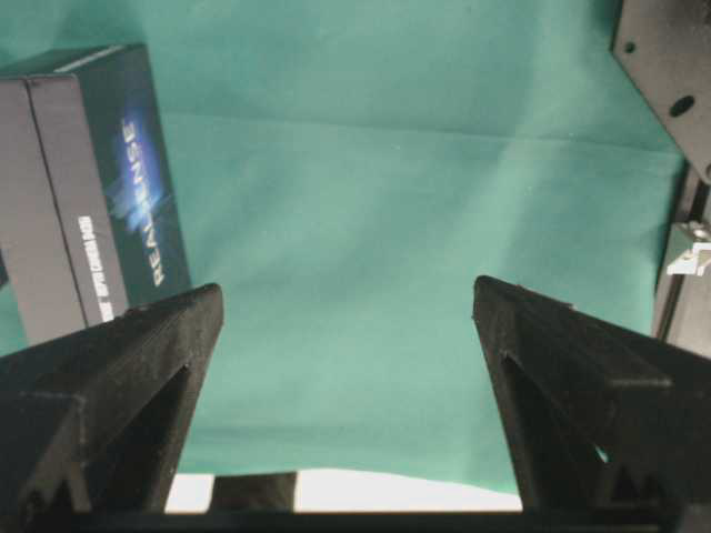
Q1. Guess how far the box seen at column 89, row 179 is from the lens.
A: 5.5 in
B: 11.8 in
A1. B

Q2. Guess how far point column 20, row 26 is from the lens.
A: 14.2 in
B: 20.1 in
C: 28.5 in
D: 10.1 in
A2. A

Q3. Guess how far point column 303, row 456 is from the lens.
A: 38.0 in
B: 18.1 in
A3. B

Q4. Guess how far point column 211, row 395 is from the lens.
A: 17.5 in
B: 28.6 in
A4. A

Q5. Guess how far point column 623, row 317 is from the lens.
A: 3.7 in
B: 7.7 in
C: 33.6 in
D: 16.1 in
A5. D

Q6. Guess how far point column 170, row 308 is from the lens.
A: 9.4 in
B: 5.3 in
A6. B

